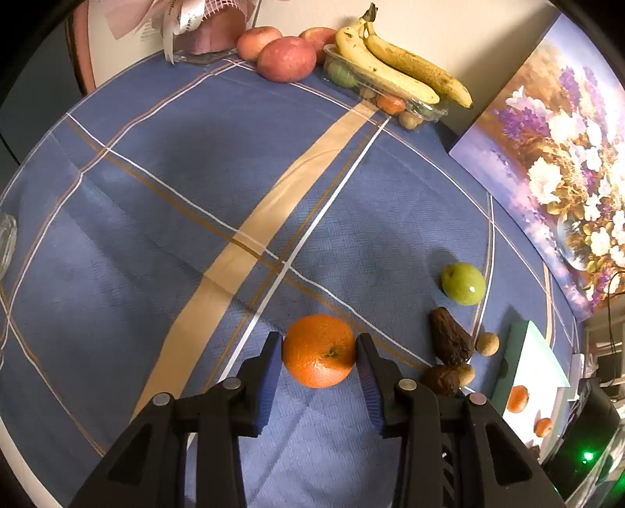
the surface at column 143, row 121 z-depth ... 17.1 cm
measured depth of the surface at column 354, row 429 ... 15.0 cm
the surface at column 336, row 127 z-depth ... 22.8 cm
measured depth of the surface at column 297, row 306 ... 16.5 cm
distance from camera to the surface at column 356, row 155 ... 22.1 cm
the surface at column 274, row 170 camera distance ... 19.0 cm
